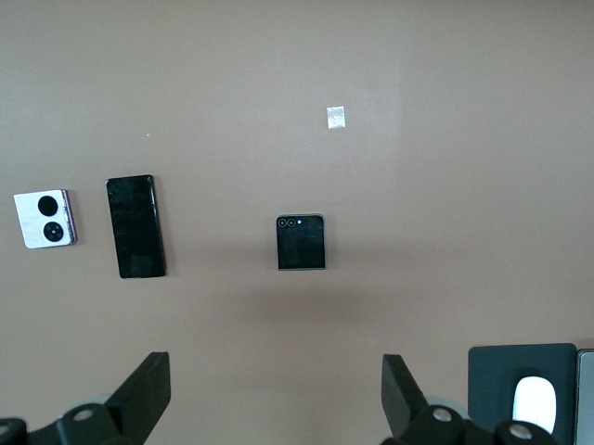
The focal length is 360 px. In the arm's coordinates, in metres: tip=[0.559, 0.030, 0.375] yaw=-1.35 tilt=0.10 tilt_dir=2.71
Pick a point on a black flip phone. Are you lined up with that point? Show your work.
Black flip phone: at (300, 242)
Spot straight below the gripper: (308, 225)
Offset right in the image ~ -0.013 m
Offset up in the image ~ -0.026 m
Image right, in the arm's axes = (cos(yaw), sin(yaw)) = (cos(-1.35), sin(-1.35)) = (0.219, -0.976)
Image up, in the arm's axes = (-sin(yaw), cos(yaw)) = (0.976, 0.219)
Move = offset right * image right + offset up * image up = -0.013 * (0.219, -0.976) + (-0.026) * (0.976, 0.219) = (-0.028, 0.007) m
Target = tip + move = (0.559, 0.030) + (-0.028, 0.007) = (0.531, 0.037) m
Distance to move = sqrt((-0.028)**2 + 0.007**2) = 0.029 m
Lined up (within 0.02 m)? 0.029 >= 0.02, so no
